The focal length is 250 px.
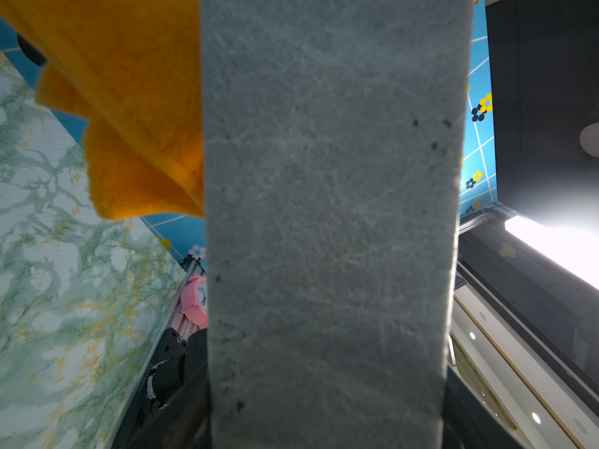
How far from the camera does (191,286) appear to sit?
0.673m

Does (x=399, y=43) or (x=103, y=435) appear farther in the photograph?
(x=103, y=435)

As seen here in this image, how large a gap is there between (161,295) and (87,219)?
0.208 meters

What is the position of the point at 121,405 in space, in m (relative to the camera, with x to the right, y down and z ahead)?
(-0.280, 0.268, 0.441)

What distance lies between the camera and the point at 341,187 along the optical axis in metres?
0.064

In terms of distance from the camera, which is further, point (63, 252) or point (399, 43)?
point (63, 252)

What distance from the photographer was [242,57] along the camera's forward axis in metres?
0.062

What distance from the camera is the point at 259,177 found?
0.218ft

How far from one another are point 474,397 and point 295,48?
3.88 inches

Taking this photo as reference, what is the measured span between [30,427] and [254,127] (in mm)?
482

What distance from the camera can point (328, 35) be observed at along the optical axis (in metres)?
0.058

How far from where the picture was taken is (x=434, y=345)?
6.8 centimetres

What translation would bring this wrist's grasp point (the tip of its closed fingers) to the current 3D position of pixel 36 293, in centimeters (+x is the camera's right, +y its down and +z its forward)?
(-38.2, 4.5, 30.4)

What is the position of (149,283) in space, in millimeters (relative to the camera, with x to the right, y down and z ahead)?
(-327, 120, 594)

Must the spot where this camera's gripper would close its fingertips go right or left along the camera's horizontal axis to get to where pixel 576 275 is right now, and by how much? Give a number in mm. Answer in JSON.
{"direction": "right", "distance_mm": 604}

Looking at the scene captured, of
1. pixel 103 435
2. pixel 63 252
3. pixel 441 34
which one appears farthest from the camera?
pixel 63 252

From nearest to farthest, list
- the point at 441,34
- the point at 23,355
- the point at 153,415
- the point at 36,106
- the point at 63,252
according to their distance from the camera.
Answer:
the point at 441,34 < the point at 153,415 < the point at 23,355 < the point at 63,252 < the point at 36,106

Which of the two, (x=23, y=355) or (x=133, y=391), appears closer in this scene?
(x=23, y=355)

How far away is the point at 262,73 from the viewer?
0.061 m

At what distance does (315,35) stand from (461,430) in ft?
0.341

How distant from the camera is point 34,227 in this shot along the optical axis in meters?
0.428

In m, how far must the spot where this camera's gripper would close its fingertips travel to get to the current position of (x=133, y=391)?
0.517

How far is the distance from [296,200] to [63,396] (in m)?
0.494

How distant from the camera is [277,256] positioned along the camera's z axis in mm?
70

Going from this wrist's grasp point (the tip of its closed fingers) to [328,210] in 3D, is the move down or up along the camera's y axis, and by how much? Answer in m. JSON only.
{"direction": "up", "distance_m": 0.049}

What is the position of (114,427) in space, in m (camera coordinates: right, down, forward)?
(-0.276, 0.285, 0.422)
